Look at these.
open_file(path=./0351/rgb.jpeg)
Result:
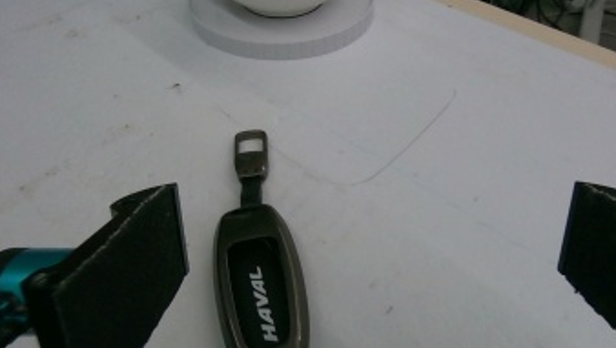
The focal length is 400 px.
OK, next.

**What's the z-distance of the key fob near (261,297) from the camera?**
17.4 cm.

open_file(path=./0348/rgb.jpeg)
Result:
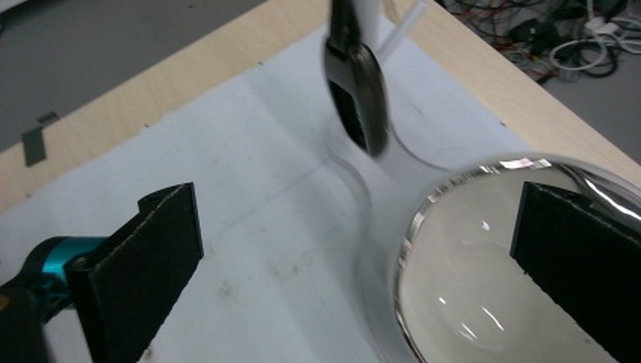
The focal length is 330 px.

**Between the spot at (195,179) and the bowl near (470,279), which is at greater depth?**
The spot at (195,179) is further.

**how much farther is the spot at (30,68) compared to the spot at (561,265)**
Looks like 118.7 cm.

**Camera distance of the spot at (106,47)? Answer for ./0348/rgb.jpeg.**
I'd say 126.3 cm.

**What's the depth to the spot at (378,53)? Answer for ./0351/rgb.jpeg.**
I'd estimate 32.3 cm.

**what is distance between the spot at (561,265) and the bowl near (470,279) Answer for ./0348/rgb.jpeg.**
Somewhere around 16.2 cm.

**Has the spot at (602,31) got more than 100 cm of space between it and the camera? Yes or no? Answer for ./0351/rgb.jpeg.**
yes

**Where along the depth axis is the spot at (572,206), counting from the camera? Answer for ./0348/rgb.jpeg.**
Close to 7.0 cm.

